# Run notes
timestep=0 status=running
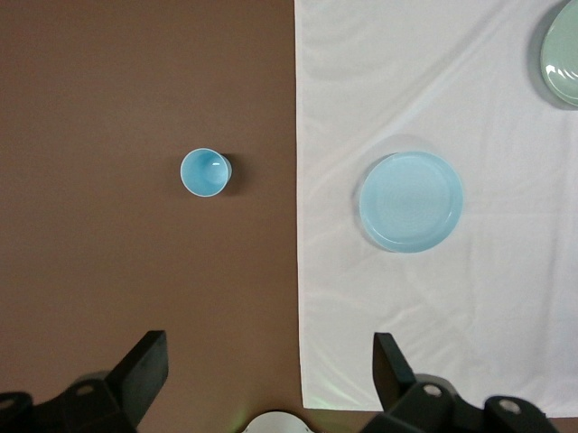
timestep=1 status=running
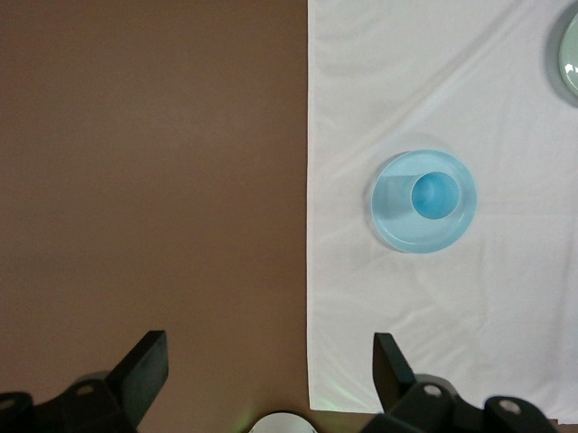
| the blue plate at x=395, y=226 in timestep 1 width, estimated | 18.8 cm |
